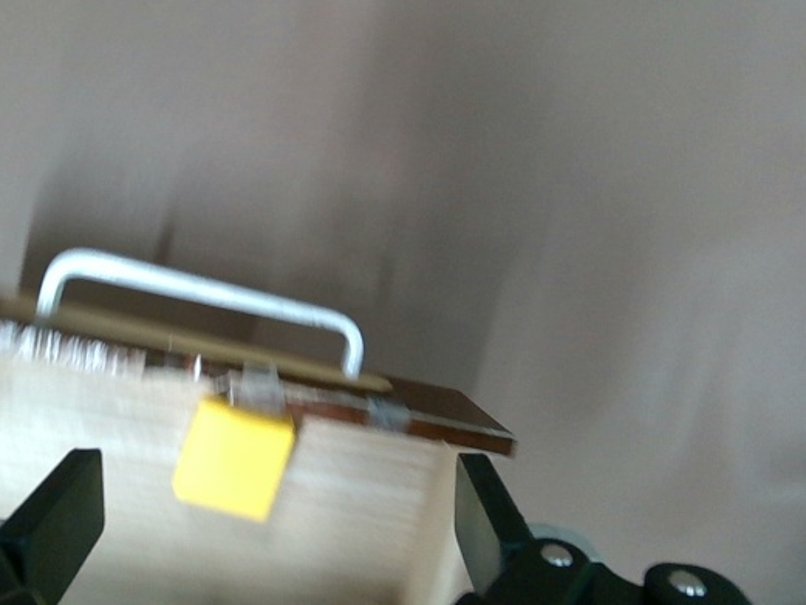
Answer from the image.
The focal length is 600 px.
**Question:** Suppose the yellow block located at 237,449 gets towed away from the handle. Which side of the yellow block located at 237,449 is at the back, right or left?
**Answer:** left

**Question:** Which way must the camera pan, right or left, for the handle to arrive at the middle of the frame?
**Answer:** left

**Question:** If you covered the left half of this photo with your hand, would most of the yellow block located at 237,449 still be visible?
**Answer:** no

